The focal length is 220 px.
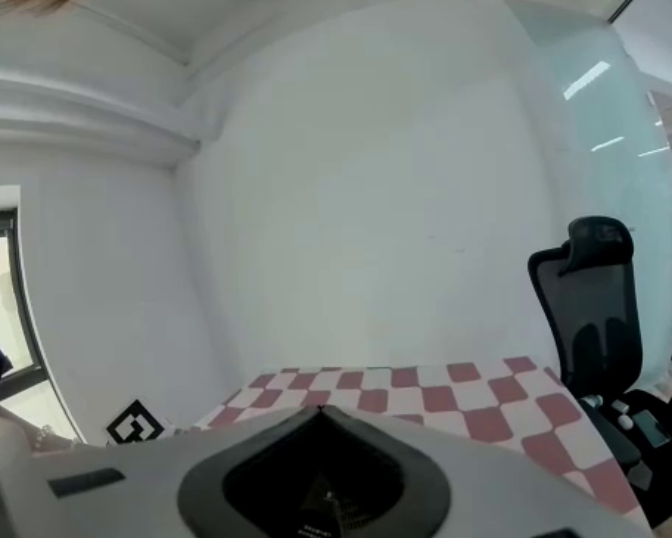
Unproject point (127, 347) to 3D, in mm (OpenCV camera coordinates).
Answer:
(-1171, 413, 907)

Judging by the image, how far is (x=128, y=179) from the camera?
3.535 feet

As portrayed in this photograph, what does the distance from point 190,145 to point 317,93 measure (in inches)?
36.02

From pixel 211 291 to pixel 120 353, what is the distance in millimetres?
698

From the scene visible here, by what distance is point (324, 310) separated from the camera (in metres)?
1.183

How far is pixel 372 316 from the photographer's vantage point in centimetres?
111.5

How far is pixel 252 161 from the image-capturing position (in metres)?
1.189

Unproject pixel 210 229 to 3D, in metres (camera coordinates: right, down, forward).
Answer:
(-0.820, -0.275, 1.335)

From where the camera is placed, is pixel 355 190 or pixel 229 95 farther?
pixel 229 95

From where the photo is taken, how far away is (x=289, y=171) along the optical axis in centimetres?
113.6

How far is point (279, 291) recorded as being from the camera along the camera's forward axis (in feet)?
4.088

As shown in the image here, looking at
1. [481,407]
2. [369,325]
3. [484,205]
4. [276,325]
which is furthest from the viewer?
[276,325]

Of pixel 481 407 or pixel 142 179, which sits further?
pixel 142 179

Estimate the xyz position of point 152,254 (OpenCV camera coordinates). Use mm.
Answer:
(-1172, -121, 1179)

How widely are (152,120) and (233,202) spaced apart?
0.721 metres

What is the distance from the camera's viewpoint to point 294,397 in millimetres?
493

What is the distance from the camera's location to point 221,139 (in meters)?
1.236

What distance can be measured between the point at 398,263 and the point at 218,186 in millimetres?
1168

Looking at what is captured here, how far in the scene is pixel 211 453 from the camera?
50mm

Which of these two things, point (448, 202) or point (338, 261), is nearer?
point (448, 202)

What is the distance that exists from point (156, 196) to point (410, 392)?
1.805 metres

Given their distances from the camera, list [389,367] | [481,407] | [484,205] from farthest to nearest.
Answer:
[484,205] → [389,367] → [481,407]

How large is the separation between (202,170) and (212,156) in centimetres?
12.0
